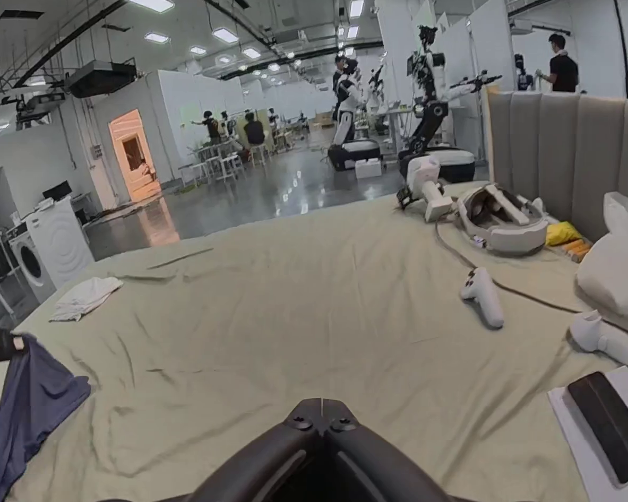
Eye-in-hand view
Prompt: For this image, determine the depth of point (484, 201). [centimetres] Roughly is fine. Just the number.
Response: 75

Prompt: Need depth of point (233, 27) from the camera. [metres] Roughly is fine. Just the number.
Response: 6.19

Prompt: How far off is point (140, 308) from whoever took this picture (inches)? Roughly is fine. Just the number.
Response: 28

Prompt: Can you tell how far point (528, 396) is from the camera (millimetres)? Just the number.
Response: 294

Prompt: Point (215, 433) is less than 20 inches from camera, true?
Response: Yes.

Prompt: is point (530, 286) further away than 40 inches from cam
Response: No.

